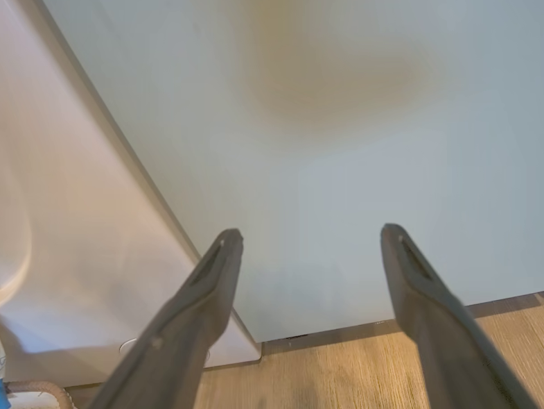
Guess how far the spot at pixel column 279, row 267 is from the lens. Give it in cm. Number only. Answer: 33.4
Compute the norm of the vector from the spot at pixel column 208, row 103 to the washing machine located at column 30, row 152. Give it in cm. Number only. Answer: 12.8
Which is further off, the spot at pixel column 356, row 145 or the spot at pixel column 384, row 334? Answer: spot at pixel column 384, row 334
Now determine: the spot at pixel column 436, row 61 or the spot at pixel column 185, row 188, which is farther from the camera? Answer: spot at pixel column 185, row 188
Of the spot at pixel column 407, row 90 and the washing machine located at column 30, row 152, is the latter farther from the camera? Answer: Yes.
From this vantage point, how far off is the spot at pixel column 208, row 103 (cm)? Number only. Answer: 21.9
